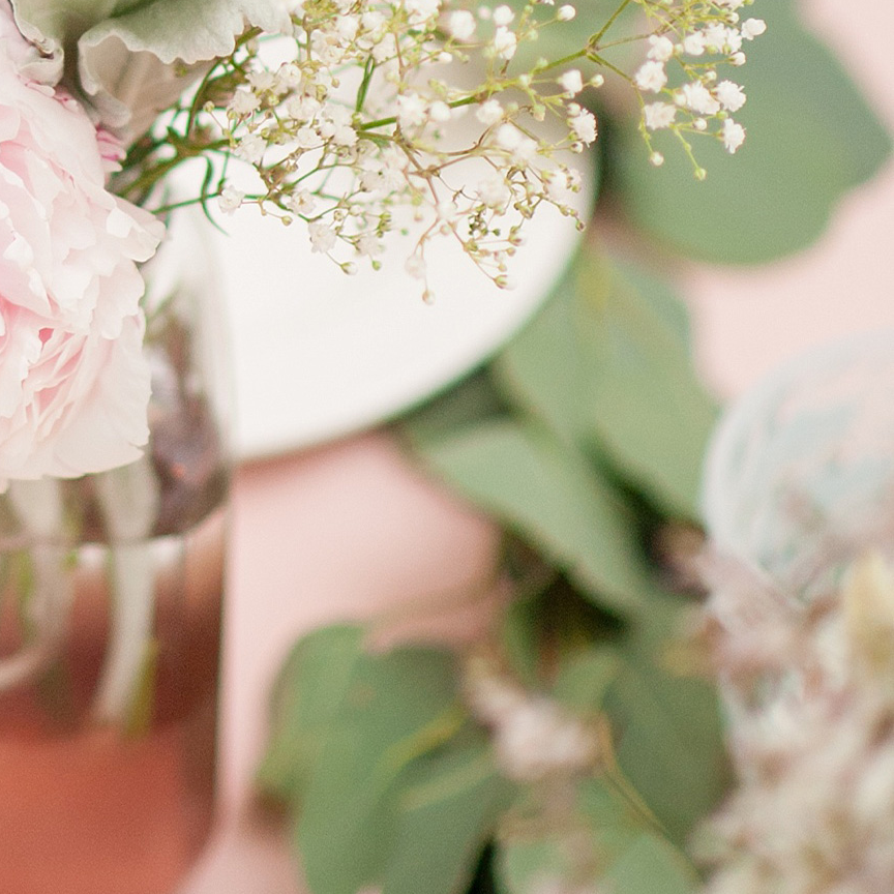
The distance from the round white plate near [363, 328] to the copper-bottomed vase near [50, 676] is 13 cm.
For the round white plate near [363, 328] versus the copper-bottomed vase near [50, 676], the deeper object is the round white plate.
